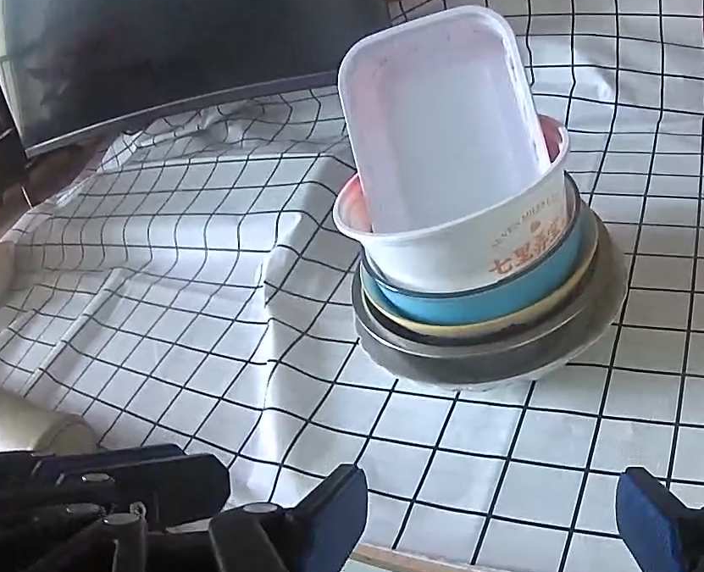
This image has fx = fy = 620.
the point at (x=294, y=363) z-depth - 48.1 cm.
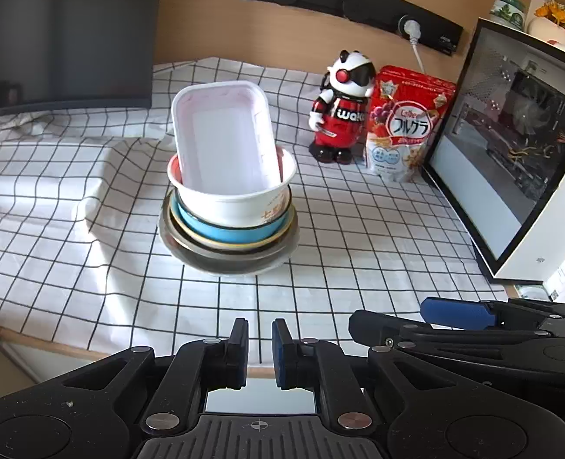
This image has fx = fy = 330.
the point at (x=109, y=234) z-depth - 42.0 cm.
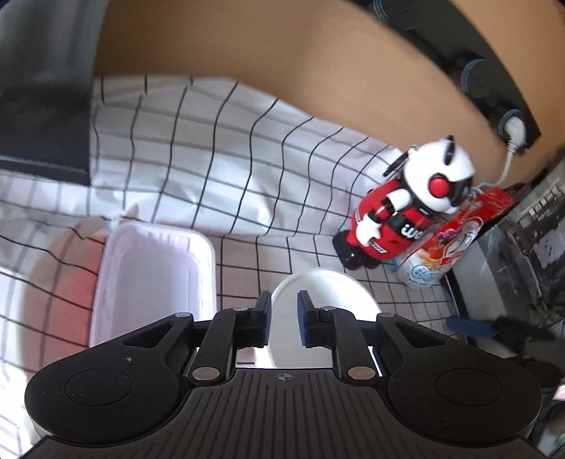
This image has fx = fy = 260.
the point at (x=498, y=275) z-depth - 41.1 cm.
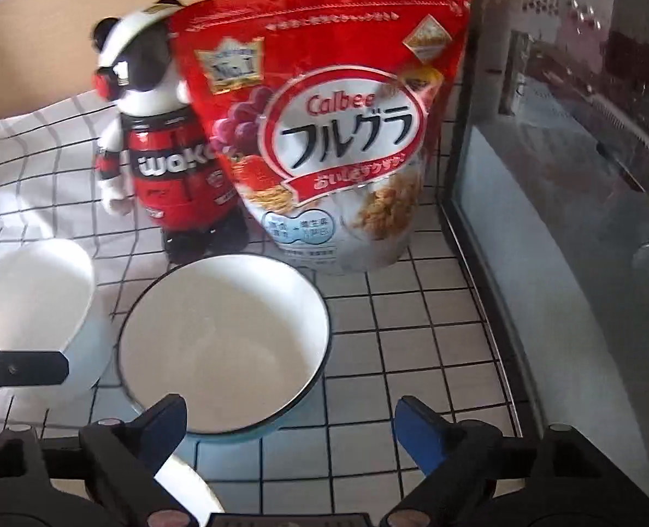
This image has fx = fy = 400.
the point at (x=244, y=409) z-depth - 28.6 cm.
